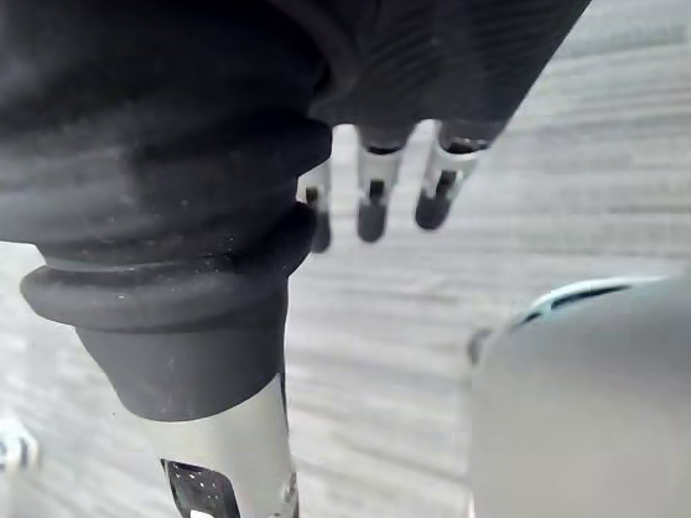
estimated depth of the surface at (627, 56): 520 millimeters
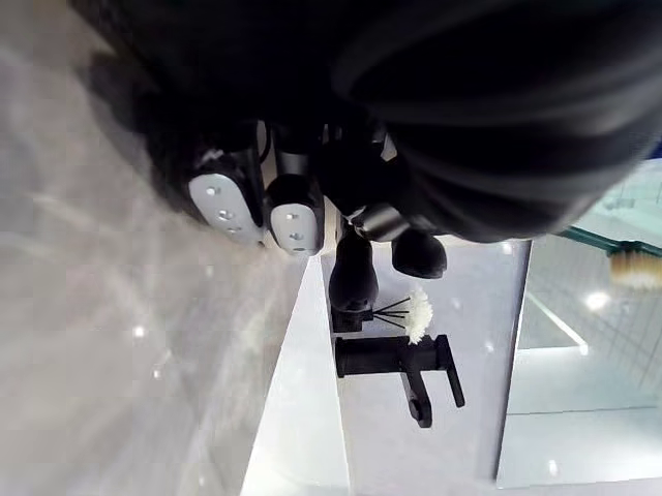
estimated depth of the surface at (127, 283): 67 millimeters
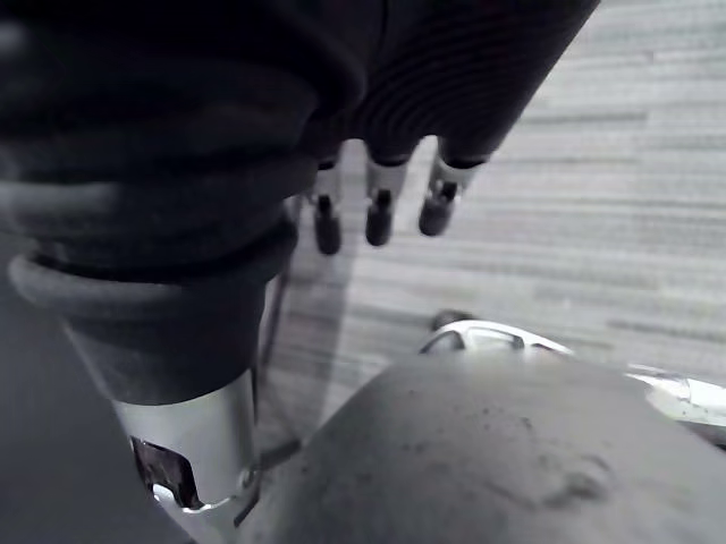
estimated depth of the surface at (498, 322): 556 millimeters
